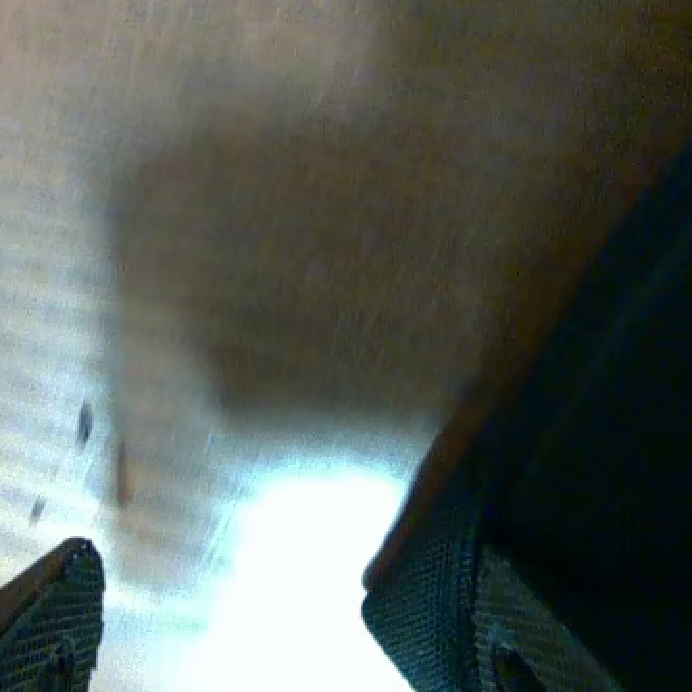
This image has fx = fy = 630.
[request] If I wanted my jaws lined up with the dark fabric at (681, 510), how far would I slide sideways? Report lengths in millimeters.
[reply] Right by 62 millimeters
